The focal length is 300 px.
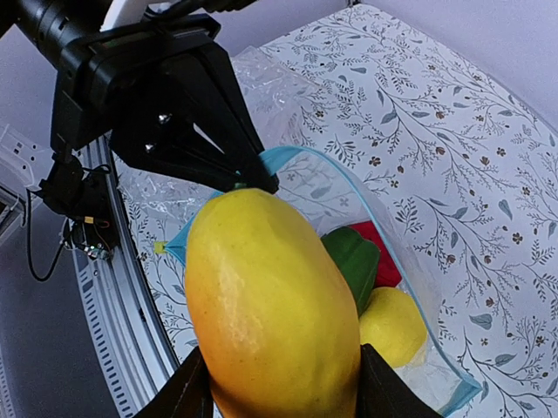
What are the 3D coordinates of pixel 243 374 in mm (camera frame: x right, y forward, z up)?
(-9, 68, -43)

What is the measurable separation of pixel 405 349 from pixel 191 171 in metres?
0.208

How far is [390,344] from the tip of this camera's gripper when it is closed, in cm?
15.4

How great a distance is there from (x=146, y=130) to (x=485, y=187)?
1.381 feet

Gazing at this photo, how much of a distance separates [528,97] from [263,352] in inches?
24.14

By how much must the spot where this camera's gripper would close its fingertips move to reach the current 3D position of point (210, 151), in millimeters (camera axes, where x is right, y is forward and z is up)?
(-38, 61, 82)

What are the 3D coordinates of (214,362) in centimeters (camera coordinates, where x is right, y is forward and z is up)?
(-1.8, 7.3, -4.3)

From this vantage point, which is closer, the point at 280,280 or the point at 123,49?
the point at 280,280

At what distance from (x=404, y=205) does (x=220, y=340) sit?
0.353 meters

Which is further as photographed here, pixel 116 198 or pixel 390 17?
pixel 390 17

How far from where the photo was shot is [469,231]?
0.336 m

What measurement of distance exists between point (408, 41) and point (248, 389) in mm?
658

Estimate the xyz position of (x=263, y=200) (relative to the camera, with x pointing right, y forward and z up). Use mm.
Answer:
(-5, 87, 2)

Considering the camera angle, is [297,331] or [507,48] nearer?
[297,331]

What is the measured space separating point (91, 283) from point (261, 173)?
17.69 inches

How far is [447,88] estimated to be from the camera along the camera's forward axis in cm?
44.2

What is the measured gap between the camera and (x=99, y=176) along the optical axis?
1.695 feet

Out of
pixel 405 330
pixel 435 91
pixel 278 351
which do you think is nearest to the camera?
pixel 278 351

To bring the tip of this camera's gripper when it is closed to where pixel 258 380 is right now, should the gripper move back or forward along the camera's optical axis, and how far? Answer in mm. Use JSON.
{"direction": "back", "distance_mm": 26}

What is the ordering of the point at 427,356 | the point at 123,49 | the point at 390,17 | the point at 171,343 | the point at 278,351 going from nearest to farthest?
1. the point at 278,351
2. the point at 123,49
3. the point at 427,356
4. the point at 171,343
5. the point at 390,17

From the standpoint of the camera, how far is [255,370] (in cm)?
6.8

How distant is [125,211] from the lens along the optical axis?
1.559ft

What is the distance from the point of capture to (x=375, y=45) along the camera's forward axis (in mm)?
525

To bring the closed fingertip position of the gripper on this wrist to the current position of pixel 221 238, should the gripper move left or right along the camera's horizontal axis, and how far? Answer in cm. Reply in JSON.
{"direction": "left", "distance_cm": 1.7}

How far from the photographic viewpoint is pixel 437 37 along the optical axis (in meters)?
0.511

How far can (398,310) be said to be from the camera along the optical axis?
8.64 inches

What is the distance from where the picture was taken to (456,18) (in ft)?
1.424
